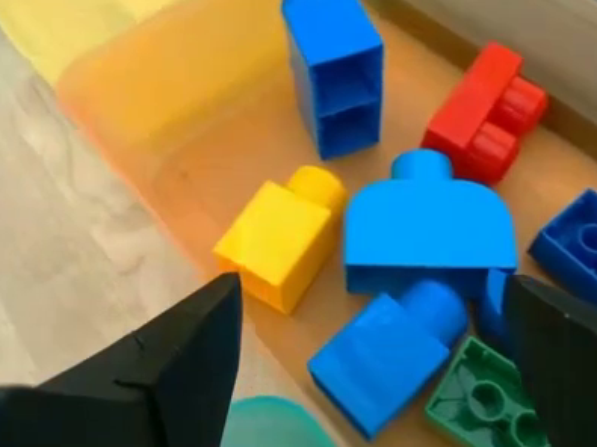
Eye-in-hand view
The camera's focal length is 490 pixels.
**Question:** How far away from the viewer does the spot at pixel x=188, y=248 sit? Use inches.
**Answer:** 9.0

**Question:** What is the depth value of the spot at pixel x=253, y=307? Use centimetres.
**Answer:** 21.2

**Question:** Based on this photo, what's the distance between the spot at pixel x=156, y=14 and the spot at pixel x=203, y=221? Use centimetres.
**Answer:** 9.3

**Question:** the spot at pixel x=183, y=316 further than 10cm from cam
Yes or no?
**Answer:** No.

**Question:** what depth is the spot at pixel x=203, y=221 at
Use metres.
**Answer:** 0.235

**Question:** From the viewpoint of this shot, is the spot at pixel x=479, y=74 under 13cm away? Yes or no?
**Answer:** No.

